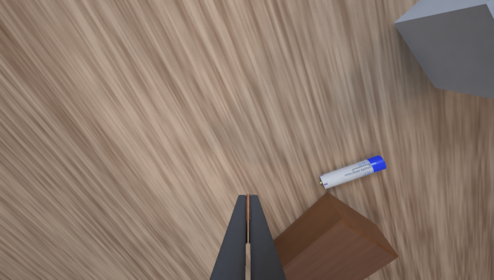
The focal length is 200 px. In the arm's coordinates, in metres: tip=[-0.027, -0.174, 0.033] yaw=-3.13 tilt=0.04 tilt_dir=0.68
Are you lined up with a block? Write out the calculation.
Block: at (332, 244)
Going straight down, the gripper lands at: (249, 167)
Offset right in the picture ~ 0.059 m
Offset up in the picture ~ -0.042 m
Picture right, in the arm's axes = (cos(yaw), sin(yaw)) = (cos(-3.13), sin(-3.13)) = (-1.000, -0.012)
Picture up, in the arm's axes = (-sin(yaw), cos(yaw)) = (0.012, -1.000)
Move = offset right * picture right + offset up * picture up = 0.059 * (-1.000, -0.012) + (-0.042) * (0.012, -1.000) = (-0.060, 0.041) m
Goal = tip + move = (-0.027, -0.174) + (-0.060, 0.041) = (-0.087, -0.133) m
Length of the move = sqrt((-0.060)**2 + 0.041**2) = 0.073 m
Lined up (within 0.02 m)? 0.073 >= 0.02, so no
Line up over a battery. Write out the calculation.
Battery: at (352, 172)
Going straight down, the gripper lands at: (249, 167)
Offset right in the picture ~ 0.073 m
Offset up in the picture ~ 0.002 m
Picture right, in the arm's axes = (cos(yaw), sin(yaw)) = (cos(-3.13), sin(-3.13)) = (-1.000, -0.012)
Picture up, in the arm's axes = (-sin(yaw), cos(yaw)) = (0.012, -1.000)
Move = offset right * picture right + offset up * picture up = 0.073 * (-1.000, -0.012) + 0.002 * (0.012, -1.000) = (-0.073, -0.003) m
Goal = tip + move = (-0.027, -0.174) + (-0.073, -0.003) = (-0.100, -0.177) m
Length of the move = sqrt((-0.073)**2 + (-0.003)**2) = 0.073 m
Lined up already (within 0.02 m)? 0.073 >= 0.02, so no
